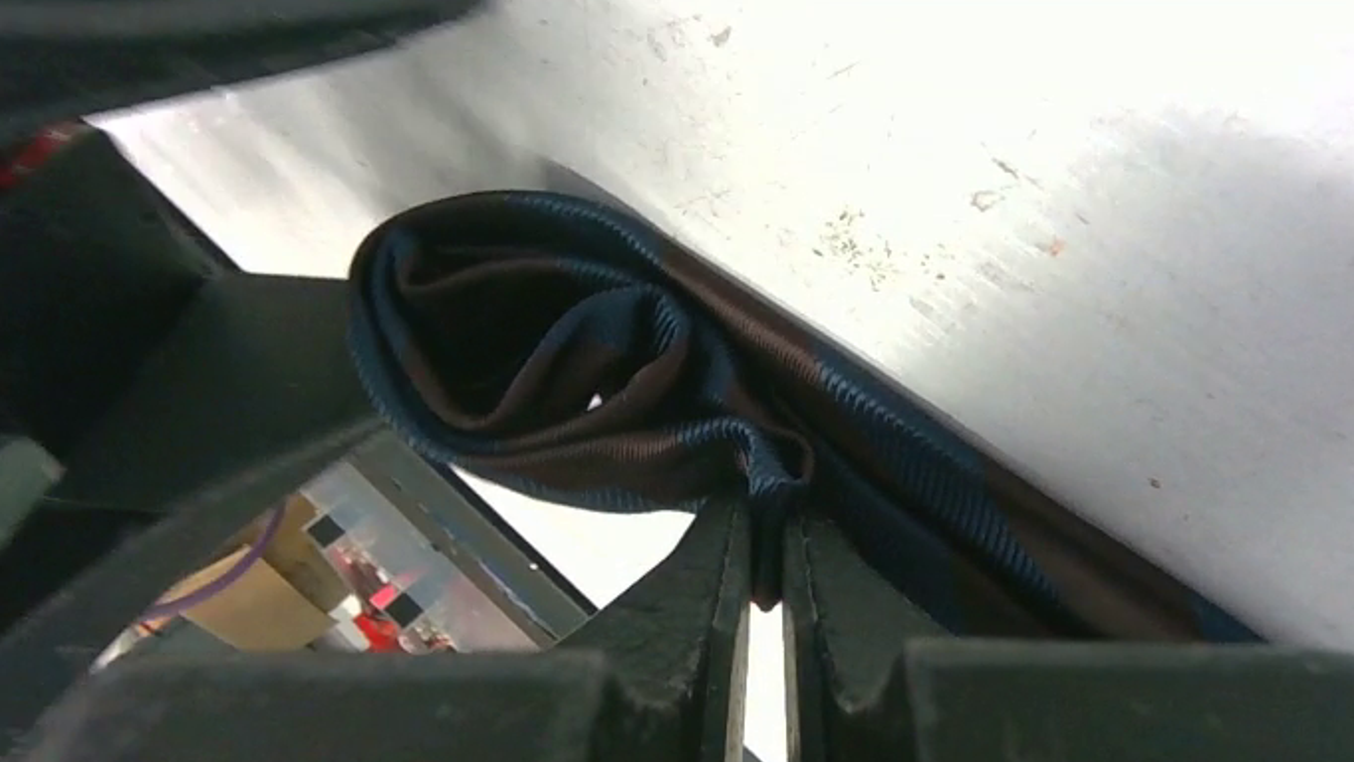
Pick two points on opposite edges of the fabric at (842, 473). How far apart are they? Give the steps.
Actual span ≈ 13.2 cm
Opposite edges: (357, 259), (1197, 631)
Span in pixels = sqrt((1197 - 357)^2 + (631 - 259)^2) = 919 px
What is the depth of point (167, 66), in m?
0.106
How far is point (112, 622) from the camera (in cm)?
15.2
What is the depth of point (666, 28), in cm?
10.7
